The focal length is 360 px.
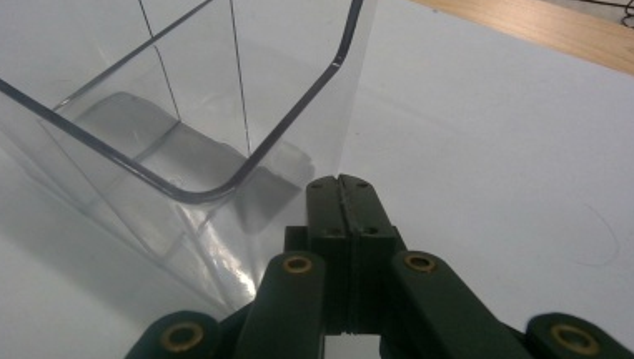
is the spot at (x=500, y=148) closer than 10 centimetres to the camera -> No.
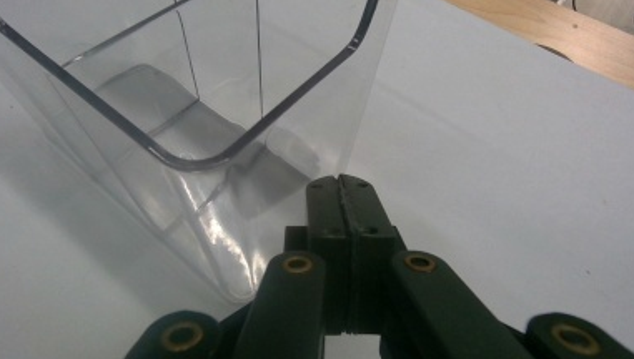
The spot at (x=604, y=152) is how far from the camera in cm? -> 18.1
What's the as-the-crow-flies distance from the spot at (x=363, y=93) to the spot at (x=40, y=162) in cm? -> 14.9
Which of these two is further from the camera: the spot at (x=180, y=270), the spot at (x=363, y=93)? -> spot at (x=363, y=93)
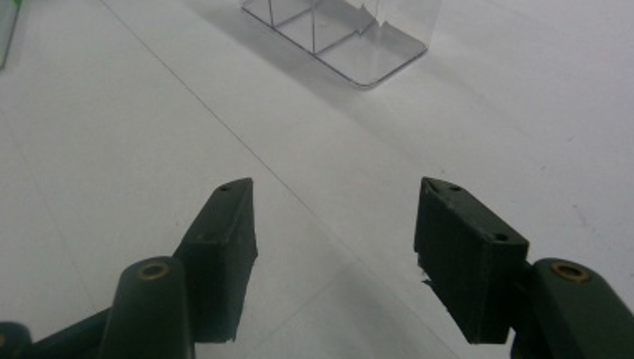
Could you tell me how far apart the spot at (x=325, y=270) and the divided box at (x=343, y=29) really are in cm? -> 13.0
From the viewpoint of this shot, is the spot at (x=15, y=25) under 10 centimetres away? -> No.
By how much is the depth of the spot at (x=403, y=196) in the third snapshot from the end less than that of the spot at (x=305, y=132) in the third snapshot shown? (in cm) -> 2.8
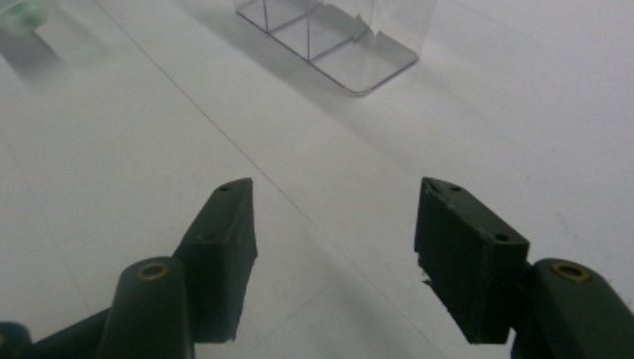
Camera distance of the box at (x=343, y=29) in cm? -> 19.4
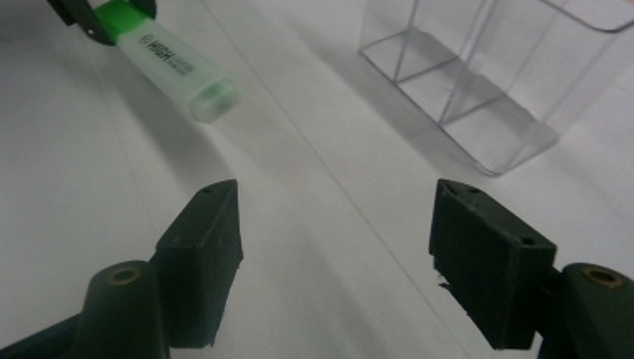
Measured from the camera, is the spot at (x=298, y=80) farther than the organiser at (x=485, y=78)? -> Yes.
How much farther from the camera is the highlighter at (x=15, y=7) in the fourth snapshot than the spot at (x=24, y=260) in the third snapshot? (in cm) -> 6.2
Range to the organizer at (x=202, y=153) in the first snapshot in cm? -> 17.2
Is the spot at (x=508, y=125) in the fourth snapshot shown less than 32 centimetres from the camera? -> Yes.
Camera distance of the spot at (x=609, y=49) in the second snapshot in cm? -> 26.3
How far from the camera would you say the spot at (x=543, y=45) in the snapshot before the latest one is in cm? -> 24.1
